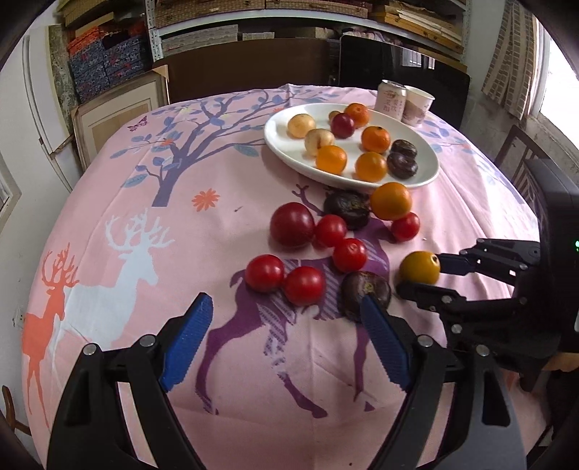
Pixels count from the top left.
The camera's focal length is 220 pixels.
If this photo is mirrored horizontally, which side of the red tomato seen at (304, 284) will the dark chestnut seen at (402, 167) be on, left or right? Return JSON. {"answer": "left"}
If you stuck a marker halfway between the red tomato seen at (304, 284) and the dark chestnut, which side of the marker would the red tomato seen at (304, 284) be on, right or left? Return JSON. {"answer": "left"}
